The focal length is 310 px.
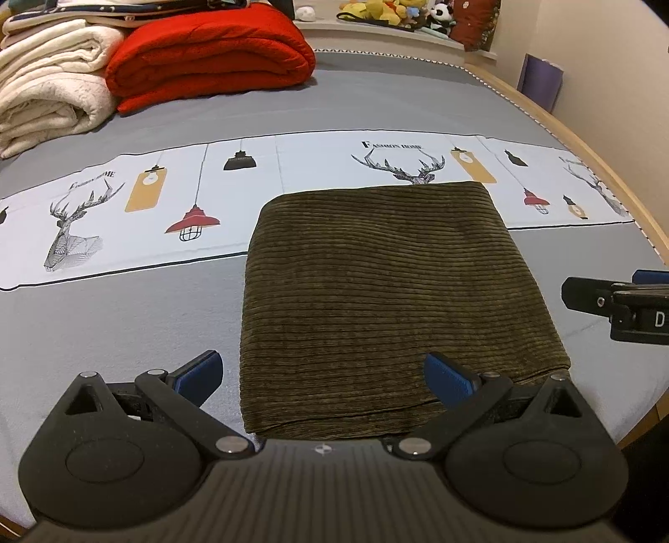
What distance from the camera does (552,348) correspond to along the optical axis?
256 mm

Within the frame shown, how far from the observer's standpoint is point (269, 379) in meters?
0.224

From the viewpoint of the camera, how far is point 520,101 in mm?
890

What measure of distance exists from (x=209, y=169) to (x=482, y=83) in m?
1.256

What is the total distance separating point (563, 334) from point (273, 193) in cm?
46.2

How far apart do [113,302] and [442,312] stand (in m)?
0.371

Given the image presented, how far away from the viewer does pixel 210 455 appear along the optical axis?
0.057 metres

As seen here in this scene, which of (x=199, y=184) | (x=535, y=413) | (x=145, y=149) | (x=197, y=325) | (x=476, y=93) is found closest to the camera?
(x=535, y=413)

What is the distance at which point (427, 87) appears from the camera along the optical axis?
2.868ft

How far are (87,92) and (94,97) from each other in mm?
29

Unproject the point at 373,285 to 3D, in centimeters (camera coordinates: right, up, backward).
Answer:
(4.3, -0.5, -27.9)

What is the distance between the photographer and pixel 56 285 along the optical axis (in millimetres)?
323

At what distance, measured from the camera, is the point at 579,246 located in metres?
0.436

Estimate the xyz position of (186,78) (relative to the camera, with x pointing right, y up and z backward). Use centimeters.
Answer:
(-37.7, 54.7, -65.8)

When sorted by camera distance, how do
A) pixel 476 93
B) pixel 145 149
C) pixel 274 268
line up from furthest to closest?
1. pixel 476 93
2. pixel 145 149
3. pixel 274 268

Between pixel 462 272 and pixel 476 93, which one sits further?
pixel 476 93

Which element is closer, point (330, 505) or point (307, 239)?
point (330, 505)

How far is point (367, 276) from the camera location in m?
0.283

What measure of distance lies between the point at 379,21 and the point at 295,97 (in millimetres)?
904

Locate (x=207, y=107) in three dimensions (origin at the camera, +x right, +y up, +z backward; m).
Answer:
(-0.303, 0.443, -0.673)

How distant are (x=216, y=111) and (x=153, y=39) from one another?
0.929ft

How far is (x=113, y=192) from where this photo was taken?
45.0 centimetres

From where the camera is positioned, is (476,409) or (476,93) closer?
(476,409)
